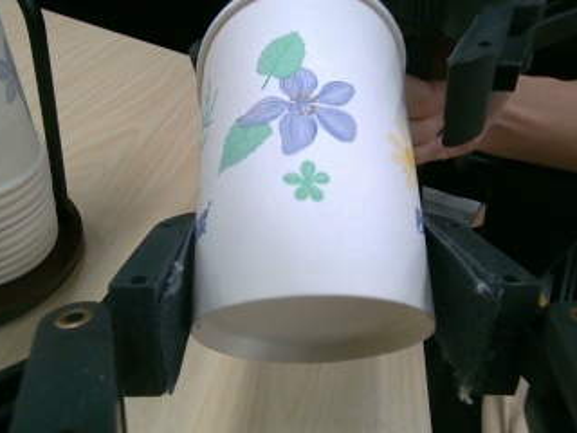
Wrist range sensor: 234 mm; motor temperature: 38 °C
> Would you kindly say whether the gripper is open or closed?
Partly open, closed around an object
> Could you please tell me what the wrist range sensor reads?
The wrist range sensor reads 234 mm.
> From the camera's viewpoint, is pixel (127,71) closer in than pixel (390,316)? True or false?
false
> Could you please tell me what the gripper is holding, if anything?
A white floral cup
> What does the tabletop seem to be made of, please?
The tabletop seems to be made of light-coloured wood or a wood-look material.
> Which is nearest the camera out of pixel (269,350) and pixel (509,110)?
pixel (269,350)
